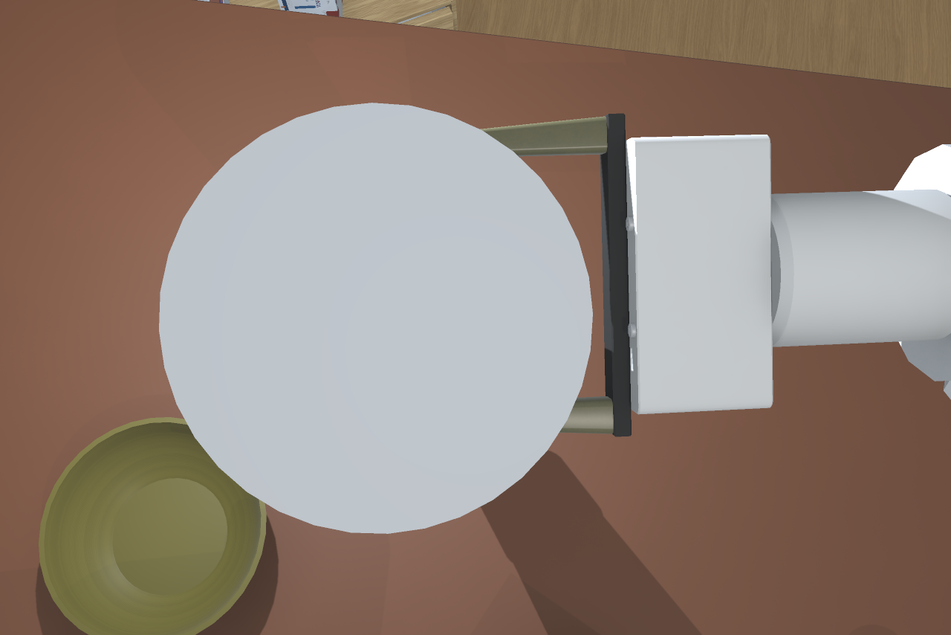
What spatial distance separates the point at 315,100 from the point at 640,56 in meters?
0.224

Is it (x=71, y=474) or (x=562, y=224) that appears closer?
(x=562, y=224)

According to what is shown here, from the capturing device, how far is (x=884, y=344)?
2.033 feet

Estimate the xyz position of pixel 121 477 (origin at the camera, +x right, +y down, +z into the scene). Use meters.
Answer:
(-0.207, 0.094, 0.591)

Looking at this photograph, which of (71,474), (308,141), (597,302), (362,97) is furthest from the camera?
(362,97)

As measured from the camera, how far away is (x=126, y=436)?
0.581 meters

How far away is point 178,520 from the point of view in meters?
0.590

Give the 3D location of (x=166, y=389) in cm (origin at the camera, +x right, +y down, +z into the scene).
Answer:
(-19.0, 4.5, 62.0)

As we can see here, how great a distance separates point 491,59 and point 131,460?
35.2 centimetres

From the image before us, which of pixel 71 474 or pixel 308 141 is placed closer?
pixel 308 141

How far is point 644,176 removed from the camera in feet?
1.038

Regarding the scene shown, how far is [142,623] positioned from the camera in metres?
0.558

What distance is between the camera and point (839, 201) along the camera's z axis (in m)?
0.326

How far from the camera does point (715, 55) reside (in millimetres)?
1776

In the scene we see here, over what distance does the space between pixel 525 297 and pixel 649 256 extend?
14.7 cm

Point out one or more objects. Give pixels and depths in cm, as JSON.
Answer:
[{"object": "bottle", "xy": [375, 318], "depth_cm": 17.7}]

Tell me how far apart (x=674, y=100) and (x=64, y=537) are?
1.535ft

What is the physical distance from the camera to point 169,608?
22.38 inches
